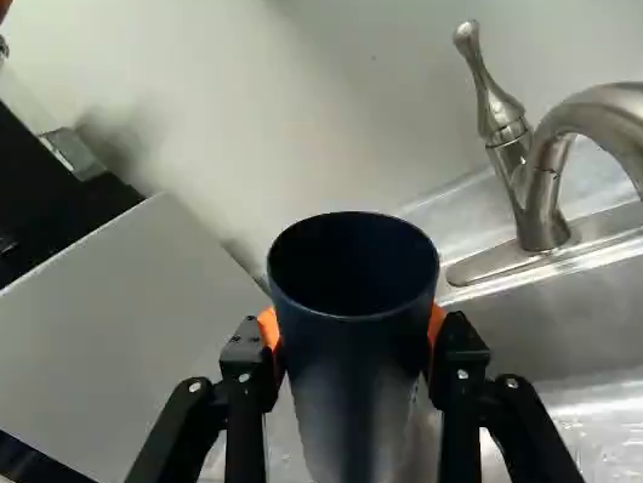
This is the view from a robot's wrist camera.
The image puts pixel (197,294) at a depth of 0.483 m.
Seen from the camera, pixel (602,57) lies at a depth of 0.310 m.
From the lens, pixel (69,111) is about 0.566 m away.
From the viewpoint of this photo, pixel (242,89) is 0.457 m away.
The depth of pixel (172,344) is 0.427 m.
